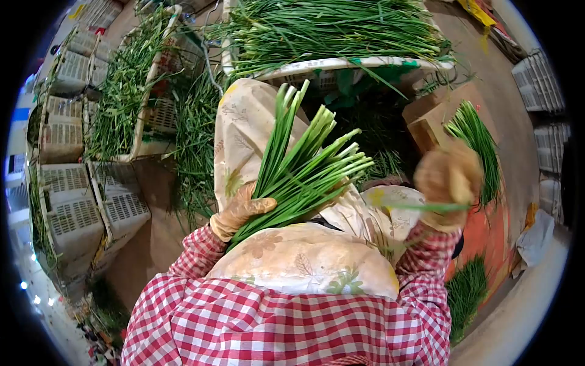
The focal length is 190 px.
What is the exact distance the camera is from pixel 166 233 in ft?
2.944

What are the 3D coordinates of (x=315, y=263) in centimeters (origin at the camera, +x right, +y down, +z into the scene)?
(2.9, 9.3, 20.5)

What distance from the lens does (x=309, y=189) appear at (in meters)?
0.300

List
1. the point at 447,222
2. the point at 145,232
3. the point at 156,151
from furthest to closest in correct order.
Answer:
the point at 145,232 > the point at 156,151 > the point at 447,222

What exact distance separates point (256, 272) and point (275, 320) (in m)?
0.081

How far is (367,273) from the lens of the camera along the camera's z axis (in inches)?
8.09

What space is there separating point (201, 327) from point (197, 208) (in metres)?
0.804

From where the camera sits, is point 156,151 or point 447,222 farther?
point 156,151

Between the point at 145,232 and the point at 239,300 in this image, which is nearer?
the point at 239,300

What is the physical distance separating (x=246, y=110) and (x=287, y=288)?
11.71 inches

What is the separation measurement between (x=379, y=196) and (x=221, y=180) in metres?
0.496

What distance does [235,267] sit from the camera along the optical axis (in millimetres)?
209

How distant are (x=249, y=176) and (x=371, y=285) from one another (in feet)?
0.955

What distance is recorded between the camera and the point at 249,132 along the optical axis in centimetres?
32.6

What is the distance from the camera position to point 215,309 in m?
0.129

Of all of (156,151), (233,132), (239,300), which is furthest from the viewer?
(156,151)

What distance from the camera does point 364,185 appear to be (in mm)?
679

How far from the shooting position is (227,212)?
0.992 feet

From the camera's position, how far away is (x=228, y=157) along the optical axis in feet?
1.117

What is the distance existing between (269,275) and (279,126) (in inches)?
7.92

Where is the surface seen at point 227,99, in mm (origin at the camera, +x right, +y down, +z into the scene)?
(-121, -161, 316)

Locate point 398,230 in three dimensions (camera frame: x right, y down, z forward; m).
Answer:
(0.265, 0.113, 0.396)

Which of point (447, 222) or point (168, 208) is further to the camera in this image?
point (168, 208)
